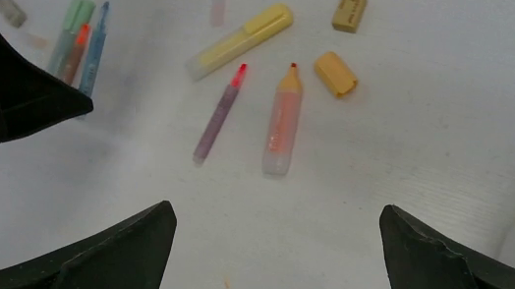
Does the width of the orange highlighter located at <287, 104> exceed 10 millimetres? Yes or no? yes
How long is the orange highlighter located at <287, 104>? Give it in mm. 105 millimetres
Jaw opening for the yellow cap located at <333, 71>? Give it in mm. 23 millimetres
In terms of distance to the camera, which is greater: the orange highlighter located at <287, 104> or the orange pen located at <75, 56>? the orange pen
